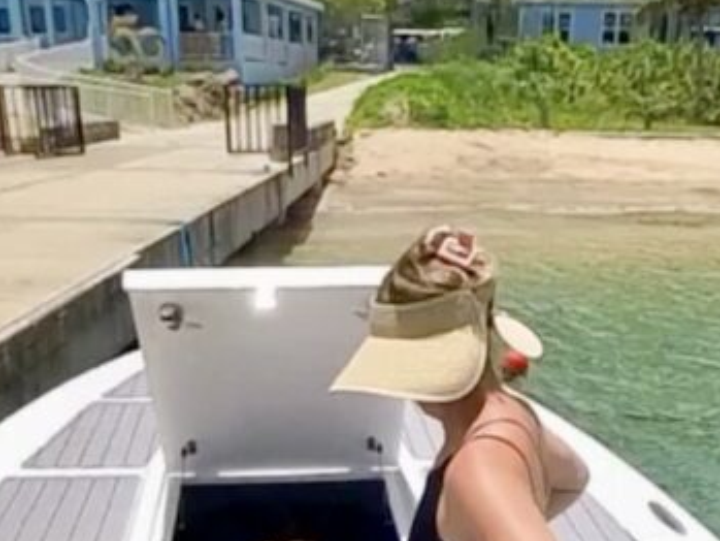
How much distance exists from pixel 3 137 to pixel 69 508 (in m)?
13.4

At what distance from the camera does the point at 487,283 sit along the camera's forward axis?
1.40 meters

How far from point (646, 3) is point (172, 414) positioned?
31.8 m

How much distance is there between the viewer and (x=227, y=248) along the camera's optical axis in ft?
32.5

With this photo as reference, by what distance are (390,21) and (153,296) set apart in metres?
39.1

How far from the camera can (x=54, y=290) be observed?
20.1 feet

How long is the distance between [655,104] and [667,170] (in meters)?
6.79

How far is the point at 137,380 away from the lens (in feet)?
13.7

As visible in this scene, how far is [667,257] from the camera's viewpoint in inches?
496

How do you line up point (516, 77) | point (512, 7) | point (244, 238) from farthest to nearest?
1. point (512, 7)
2. point (516, 77)
3. point (244, 238)

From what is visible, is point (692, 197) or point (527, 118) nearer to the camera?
point (692, 197)

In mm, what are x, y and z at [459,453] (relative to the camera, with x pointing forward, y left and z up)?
(1316, -132, -243)

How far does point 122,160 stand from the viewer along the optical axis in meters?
14.2

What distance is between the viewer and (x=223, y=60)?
27.8 meters

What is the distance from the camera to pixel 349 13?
4545cm

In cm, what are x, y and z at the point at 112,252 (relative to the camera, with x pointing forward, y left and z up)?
(733, 180, 13)

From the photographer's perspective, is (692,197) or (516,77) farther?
(516,77)

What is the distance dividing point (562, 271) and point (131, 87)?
1235 cm

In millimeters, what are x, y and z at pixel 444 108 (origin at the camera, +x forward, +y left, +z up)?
(23609, -2020, 3848)

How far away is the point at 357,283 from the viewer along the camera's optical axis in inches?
95.8

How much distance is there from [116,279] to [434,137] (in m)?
15.0

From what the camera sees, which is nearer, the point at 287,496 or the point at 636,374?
the point at 287,496

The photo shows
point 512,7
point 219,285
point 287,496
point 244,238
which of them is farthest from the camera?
point 512,7
